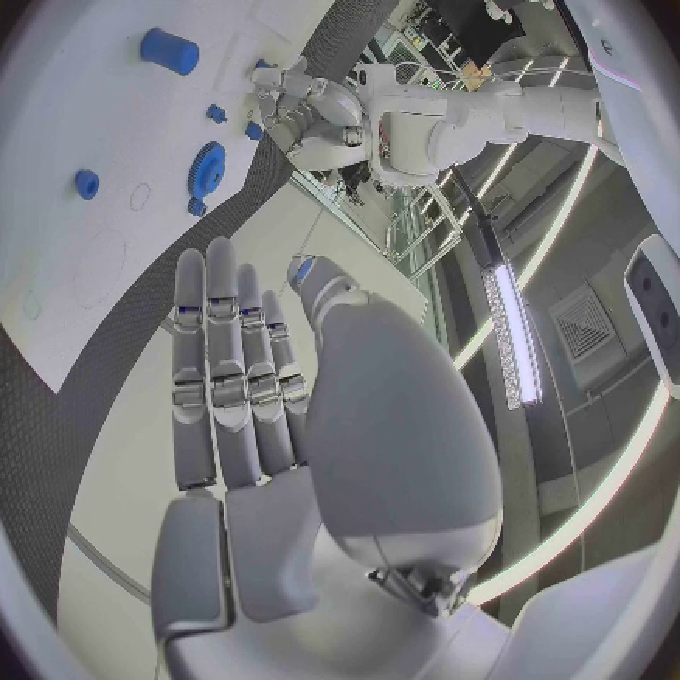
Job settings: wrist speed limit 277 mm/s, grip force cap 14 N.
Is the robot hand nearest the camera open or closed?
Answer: Open, fingers extended
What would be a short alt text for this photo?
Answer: Robot hand beside a table of blue parts
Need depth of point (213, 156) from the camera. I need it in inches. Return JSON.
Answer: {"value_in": 7.3}
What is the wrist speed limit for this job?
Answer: 277 mm/s
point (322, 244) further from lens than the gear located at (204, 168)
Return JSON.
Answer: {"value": true}
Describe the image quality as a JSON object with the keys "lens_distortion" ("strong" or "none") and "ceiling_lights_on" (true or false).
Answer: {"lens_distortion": "strong", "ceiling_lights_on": true}
